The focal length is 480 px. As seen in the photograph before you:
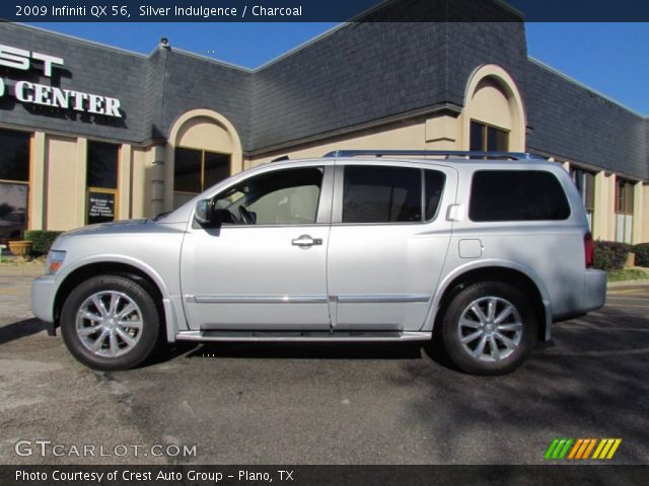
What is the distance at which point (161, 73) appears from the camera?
1611 cm

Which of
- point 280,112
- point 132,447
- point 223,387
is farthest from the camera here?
point 280,112

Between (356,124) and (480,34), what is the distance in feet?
13.1

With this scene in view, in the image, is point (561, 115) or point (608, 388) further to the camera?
point (561, 115)

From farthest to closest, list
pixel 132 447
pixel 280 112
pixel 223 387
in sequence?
pixel 280 112 → pixel 223 387 → pixel 132 447

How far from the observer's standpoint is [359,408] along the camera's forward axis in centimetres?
356

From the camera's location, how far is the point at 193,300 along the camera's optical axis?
166 inches

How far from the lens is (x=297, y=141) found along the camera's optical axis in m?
15.9

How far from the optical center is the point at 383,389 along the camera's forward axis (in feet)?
12.9

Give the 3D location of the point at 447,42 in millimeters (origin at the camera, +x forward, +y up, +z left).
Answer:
(11672, 4907, -3004)

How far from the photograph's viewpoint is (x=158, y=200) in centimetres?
1631

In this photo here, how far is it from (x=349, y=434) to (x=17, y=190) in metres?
15.7

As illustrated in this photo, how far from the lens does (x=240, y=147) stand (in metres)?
18.0

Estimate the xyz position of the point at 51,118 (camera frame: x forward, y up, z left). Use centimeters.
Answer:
(1505, 390, 859)

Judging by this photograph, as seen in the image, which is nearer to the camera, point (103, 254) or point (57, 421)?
point (57, 421)

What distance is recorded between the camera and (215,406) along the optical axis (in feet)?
11.6

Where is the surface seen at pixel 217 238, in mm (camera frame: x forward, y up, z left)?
(4262, 41, 952)

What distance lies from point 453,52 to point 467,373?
32.1ft

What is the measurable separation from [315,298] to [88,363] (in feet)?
6.92

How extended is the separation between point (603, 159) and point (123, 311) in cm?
2141

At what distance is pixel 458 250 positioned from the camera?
167 inches

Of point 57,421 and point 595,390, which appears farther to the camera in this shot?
point 595,390

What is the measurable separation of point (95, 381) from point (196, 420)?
1283 millimetres
